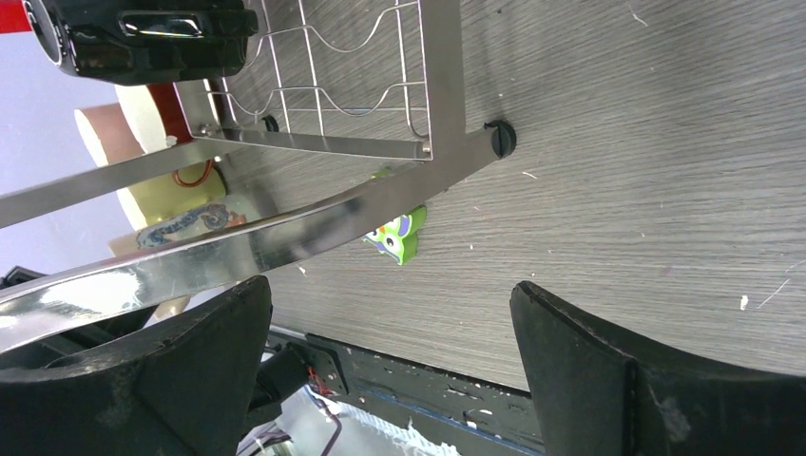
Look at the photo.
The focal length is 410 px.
Toward the green owl packet, the black mug must move in the image in this vertical direction: down.
Increasing the gripper's distance from the black mug requires a lateral move to the right.
compared to the green owl packet, the black mug is more to the left in this shot.
